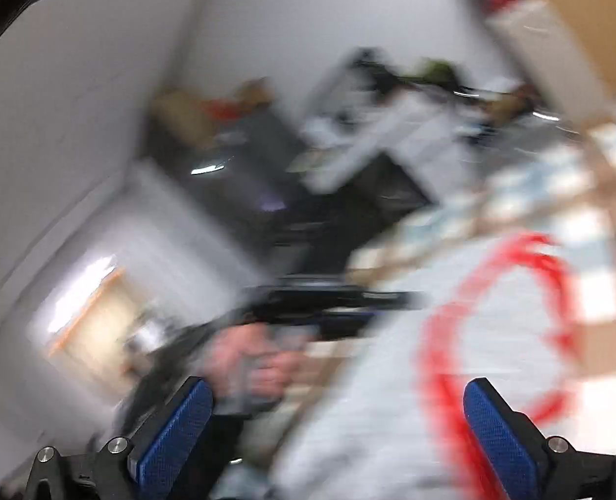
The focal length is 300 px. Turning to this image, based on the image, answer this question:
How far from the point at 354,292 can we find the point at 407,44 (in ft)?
5.780

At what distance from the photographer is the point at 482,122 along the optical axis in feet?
3.249

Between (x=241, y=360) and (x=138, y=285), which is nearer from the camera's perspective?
(x=241, y=360)

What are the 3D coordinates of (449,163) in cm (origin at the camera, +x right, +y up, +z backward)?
(71.6, 47.0, -140.7)

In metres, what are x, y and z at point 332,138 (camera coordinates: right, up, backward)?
(0.128, 0.640, -1.644)

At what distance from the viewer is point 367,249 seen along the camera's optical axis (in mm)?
796

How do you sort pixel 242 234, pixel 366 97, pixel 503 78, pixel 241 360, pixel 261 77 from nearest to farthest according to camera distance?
pixel 241 360
pixel 503 78
pixel 366 97
pixel 261 77
pixel 242 234

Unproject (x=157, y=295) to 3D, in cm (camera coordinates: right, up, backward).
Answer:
(-167.1, -44.6, -303.1)

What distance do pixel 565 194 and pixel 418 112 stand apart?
1.173 meters

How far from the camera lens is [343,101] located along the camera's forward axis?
5.925 ft

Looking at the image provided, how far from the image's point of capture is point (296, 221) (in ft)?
7.277

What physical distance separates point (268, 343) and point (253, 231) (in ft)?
7.501

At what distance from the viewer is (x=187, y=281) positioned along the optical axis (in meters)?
3.173

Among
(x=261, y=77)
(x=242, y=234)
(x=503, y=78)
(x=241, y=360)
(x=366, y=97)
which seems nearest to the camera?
(x=241, y=360)

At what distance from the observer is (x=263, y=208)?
7.495ft

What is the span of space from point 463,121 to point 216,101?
1.910 m

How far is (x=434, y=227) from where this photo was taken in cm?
59.9

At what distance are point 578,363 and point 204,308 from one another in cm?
340.3

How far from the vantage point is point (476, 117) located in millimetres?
1033

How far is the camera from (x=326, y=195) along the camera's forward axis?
78.69 inches

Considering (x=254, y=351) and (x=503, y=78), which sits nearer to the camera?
(x=254, y=351)

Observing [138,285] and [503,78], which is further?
[138,285]

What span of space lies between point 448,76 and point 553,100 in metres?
0.555
